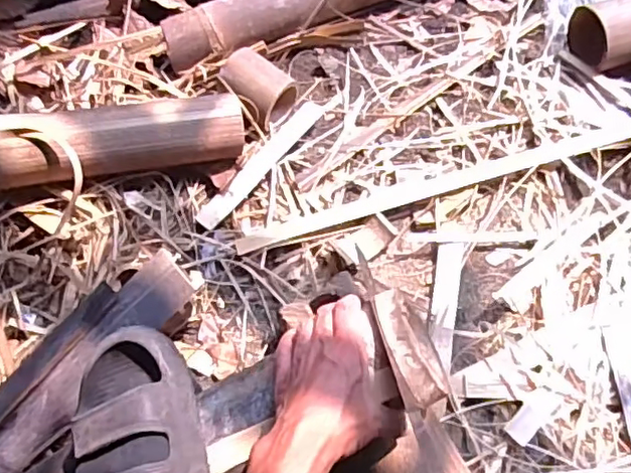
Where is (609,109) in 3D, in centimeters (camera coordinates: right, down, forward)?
(35.2, -15.3, 72.3)

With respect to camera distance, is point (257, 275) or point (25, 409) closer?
point (25, 409)

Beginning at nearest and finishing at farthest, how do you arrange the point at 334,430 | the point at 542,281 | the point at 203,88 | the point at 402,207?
the point at 334,430 < the point at 542,281 < the point at 402,207 < the point at 203,88

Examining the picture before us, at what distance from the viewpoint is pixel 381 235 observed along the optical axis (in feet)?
2.155

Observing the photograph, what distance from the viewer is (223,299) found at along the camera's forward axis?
65.1cm

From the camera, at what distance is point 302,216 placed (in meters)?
0.688

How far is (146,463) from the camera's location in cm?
45.8

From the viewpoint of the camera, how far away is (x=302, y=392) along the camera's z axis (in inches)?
16.87

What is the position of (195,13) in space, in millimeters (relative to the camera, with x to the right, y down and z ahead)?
(-149, -278, 738)

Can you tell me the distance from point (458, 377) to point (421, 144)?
10.81 inches

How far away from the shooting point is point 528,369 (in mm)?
585

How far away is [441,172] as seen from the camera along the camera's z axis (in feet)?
2.269

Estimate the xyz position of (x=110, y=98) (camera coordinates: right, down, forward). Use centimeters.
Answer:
(-26.3, -17.7, 76.2)

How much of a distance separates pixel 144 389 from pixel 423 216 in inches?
13.84

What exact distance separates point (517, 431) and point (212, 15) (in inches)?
22.62

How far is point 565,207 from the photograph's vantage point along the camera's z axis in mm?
674

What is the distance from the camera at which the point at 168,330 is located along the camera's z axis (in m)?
0.628

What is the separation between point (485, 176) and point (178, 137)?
34.5cm

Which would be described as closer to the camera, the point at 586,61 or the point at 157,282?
the point at 157,282

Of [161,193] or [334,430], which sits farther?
[161,193]

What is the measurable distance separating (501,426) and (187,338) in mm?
324

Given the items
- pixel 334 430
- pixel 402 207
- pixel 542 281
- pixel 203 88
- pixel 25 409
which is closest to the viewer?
pixel 334 430

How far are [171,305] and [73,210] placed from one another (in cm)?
18.0
